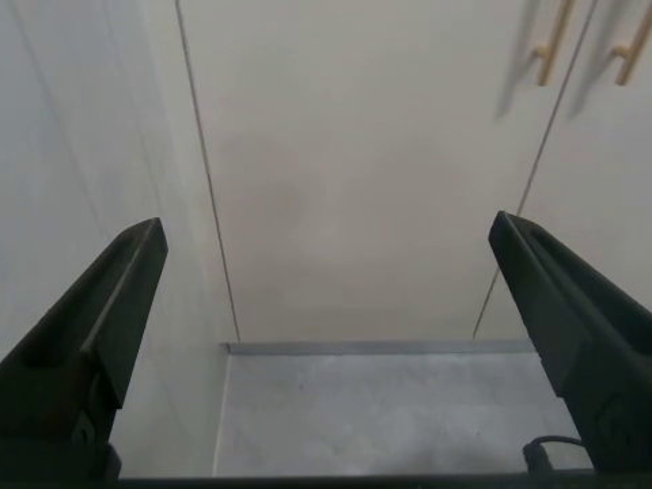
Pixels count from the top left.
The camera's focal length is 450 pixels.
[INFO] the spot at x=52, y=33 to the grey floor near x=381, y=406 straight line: 720 millimetres
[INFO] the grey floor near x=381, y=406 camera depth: 784 millimetres
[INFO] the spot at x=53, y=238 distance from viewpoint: 262 millimetres
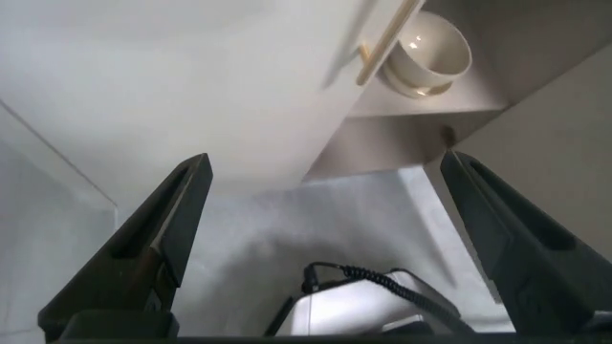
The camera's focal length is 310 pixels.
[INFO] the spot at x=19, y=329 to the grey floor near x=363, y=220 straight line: 741 millimetres
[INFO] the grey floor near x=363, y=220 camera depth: 902 millimetres
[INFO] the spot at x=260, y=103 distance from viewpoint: 391 millimetres
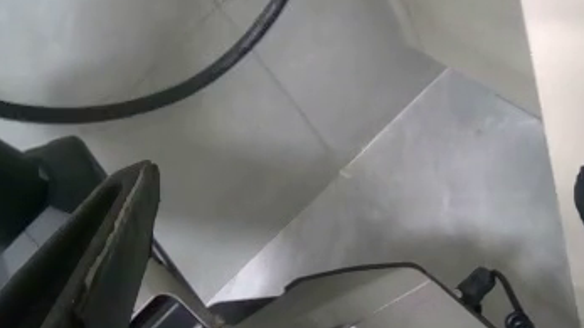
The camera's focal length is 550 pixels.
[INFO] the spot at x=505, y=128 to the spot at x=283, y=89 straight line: 355 millimetres
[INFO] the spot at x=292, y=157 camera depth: 902 millimetres
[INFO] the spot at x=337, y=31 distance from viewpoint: 799 millimetres
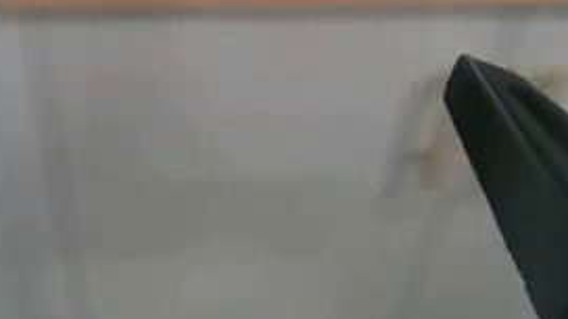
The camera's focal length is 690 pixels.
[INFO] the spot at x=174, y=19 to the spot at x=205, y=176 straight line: 194 millimetres
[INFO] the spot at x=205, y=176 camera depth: 674 millimetres
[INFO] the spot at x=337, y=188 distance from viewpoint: 717 millimetres
